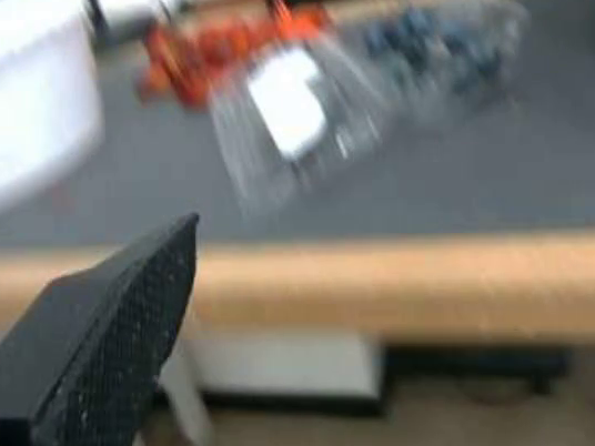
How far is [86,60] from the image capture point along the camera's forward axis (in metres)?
0.51

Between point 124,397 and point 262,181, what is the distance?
281 millimetres

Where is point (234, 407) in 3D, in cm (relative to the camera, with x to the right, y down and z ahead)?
(-15.4, 35.3, 140.4)

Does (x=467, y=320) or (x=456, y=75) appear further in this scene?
(x=456, y=75)

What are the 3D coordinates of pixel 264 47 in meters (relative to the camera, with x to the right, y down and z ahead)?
(-0.032, -0.135, 0.559)

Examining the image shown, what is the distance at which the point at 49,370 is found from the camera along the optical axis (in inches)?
3.09

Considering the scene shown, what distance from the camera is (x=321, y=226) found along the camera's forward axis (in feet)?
1.00

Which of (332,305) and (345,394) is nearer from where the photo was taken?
(332,305)

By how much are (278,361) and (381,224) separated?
3.399ft

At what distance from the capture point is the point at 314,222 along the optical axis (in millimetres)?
312

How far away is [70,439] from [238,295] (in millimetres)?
213

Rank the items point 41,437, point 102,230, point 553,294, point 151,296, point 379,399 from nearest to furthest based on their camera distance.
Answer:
point 41,437 → point 151,296 → point 553,294 → point 102,230 → point 379,399

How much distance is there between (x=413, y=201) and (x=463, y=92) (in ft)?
0.40

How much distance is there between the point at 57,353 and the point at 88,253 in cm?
29.7

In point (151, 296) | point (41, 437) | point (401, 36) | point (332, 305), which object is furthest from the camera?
point (401, 36)

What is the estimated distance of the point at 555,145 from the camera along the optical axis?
0.30 meters

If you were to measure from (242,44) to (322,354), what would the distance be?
75.1 cm

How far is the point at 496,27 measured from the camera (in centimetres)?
36.5

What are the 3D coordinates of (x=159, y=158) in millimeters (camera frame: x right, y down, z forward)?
(-111, -39, 459)

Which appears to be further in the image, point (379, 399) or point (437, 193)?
point (379, 399)

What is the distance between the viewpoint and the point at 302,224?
1.030 ft

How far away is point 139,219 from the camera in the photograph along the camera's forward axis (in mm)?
380

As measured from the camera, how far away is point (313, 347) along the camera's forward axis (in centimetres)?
123.2
